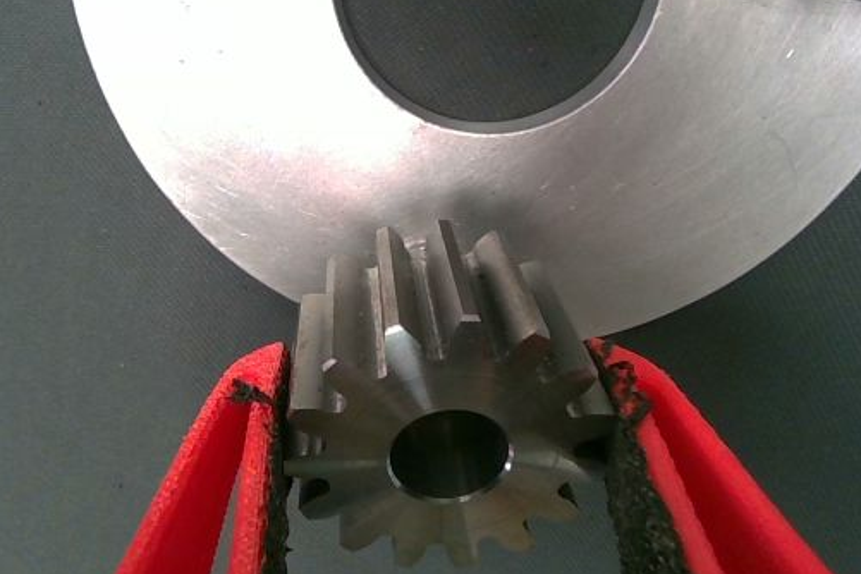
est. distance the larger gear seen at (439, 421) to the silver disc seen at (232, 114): 6.3 centimeters
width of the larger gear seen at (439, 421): 3.9 centimeters
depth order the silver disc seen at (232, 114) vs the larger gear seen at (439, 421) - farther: the silver disc
